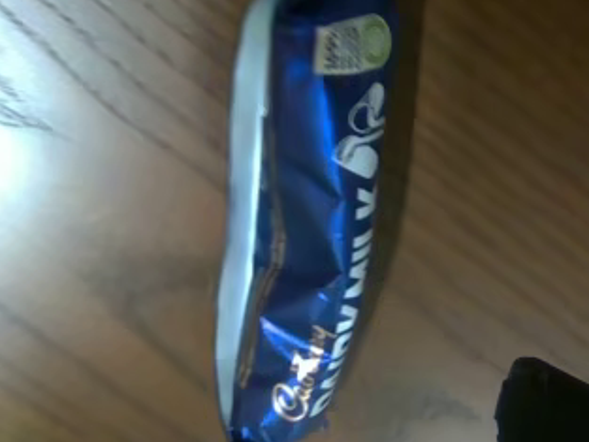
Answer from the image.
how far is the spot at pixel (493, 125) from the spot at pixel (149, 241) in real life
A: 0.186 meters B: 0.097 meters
B
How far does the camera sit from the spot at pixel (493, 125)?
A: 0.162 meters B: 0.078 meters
A
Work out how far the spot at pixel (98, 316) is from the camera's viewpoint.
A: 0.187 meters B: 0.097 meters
A
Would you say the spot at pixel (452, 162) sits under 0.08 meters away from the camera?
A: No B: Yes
A
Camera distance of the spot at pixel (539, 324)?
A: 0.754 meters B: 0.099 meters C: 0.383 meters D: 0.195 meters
D
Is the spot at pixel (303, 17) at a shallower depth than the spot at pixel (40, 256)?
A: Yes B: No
A
